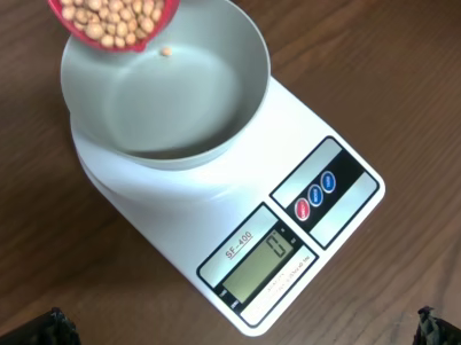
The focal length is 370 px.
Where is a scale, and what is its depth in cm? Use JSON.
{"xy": [249, 218], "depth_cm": 25.8}
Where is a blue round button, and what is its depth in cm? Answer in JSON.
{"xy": [328, 182], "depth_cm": 27.3}
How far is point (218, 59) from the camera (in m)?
0.262
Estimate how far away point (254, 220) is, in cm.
25.8
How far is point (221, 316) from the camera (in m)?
0.259
